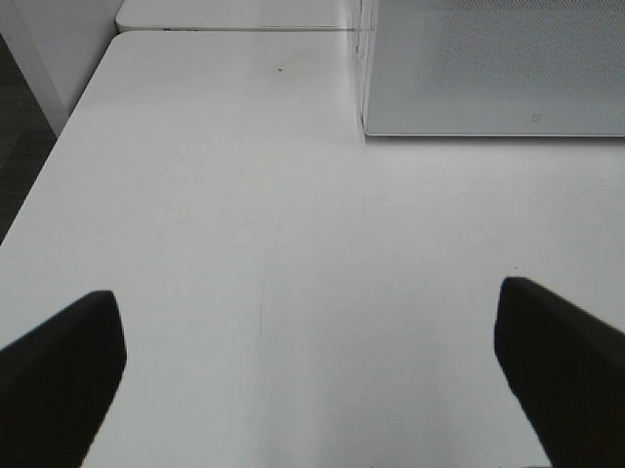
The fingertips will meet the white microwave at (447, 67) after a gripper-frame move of 14 cm to the right, 4 cm up and 38 cm forward.
